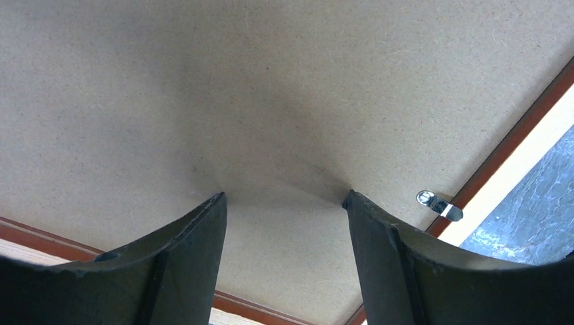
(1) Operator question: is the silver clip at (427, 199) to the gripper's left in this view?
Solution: no
